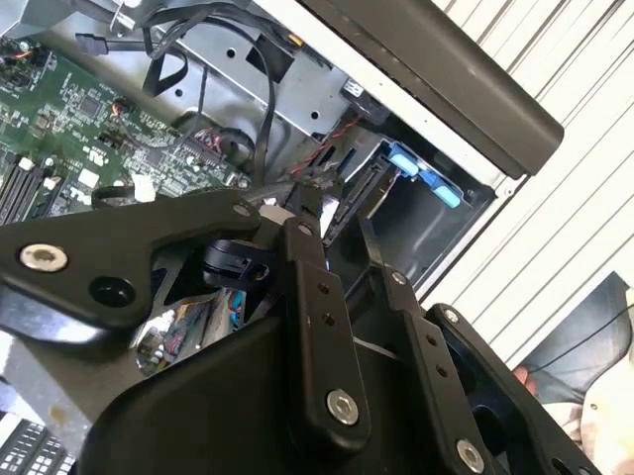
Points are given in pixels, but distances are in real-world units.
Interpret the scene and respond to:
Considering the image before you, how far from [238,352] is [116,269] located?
1.05 inches

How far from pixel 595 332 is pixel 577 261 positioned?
0.349 meters

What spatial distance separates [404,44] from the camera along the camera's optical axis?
17.1 centimetres

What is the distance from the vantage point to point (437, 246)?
0.773ft

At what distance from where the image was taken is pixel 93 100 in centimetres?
30.0

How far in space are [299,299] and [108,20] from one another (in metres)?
0.183

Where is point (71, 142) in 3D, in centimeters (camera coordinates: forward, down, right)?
(30.9, -7.6, -19.4)

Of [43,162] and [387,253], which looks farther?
[43,162]

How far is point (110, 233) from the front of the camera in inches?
3.00

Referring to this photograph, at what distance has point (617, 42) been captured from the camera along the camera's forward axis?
34.4 cm

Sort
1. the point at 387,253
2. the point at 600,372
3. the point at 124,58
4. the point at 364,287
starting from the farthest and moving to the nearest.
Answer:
the point at 600,372, the point at 124,58, the point at 387,253, the point at 364,287

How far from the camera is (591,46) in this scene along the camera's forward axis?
342 millimetres

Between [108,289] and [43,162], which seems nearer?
[108,289]

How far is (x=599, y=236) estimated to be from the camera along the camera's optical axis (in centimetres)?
42.4

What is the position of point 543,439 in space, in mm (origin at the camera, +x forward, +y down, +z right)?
(85, 45, 50)

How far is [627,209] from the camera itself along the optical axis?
16.36 inches

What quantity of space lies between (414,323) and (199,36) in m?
0.206

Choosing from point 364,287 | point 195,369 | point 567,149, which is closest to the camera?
point 195,369

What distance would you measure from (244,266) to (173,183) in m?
0.251

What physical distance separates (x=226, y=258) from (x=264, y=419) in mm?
47

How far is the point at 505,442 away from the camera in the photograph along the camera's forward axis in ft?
0.298

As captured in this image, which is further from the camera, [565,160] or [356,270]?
[565,160]

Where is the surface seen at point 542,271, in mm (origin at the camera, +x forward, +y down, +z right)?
(433, 39, 252)
